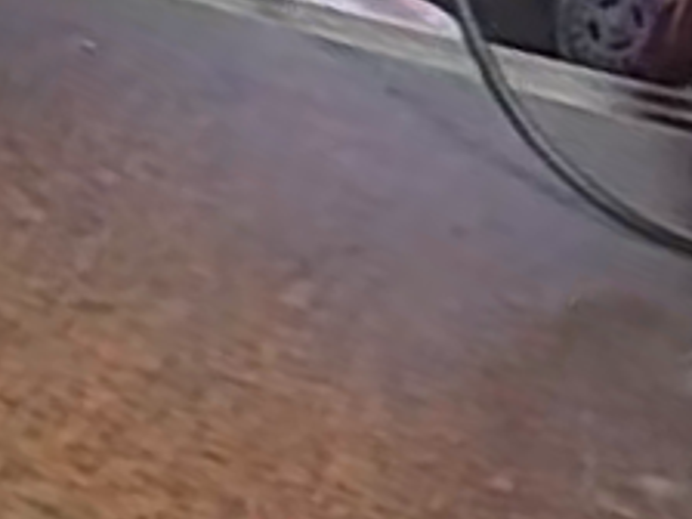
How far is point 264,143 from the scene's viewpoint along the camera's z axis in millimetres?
650

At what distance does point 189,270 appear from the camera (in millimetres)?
585

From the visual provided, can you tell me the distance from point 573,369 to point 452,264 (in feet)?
0.193

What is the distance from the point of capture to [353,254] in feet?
1.989

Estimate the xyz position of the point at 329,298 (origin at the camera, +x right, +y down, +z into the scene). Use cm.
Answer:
(-0.5, 1.2, 58.6)

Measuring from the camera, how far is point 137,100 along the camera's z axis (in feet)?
2.174

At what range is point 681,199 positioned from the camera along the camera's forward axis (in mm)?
647

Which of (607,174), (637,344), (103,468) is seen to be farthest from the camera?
(607,174)

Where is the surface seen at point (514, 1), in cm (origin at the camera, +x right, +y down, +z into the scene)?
(21.4, -33.0, 239.2)

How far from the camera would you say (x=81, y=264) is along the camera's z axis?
58.2cm

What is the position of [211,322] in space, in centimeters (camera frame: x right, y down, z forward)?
(-4.1, 1.9, 56.4)

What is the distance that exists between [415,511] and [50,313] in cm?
13.0

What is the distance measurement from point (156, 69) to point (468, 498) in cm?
24.0

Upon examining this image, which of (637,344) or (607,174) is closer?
(637,344)

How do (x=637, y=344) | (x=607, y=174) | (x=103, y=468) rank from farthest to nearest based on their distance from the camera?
(x=607, y=174) > (x=637, y=344) > (x=103, y=468)

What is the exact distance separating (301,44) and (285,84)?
0.100ft

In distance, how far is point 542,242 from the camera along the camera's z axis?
622 millimetres

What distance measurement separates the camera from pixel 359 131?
2.169 ft

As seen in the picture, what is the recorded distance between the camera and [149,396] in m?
0.533

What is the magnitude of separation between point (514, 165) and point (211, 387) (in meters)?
0.165
